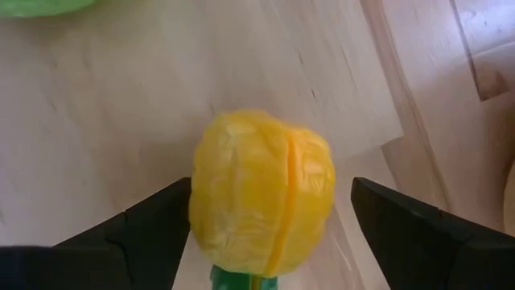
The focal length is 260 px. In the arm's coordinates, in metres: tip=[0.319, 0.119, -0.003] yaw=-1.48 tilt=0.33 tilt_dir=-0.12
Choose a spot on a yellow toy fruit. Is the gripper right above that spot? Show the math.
Yellow toy fruit: pixel (263, 177)
Spot straight below the gripper: (282, 188)
Error right in the image ≈ -0.011 m
Error up in the image ≈ 0.010 m
Image right, in the arm's axes = (cos(yaw), sin(yaw)) = (cos(-1.48), sin(-1.48)) = (0.091, -0.996)
Image up, in the arm's axes = (-sin(yaw), cos(yaw)) = (0.996, 0.091)
Move = error right × image right + error up × image up = -0.011 × (0.091, -0.996) + 0.010 × (0.996, 0.091) = (0.009, 0.012) m
Goal = tip + move = (0.319, 0.119) + (0.009, 0.012) = (0.328, 0.131) m
Length of the move = √(0.009² + 0.012²) = 0.015 m
Lined up (within 0.02 m)? 0.015 < 0.02, so yes
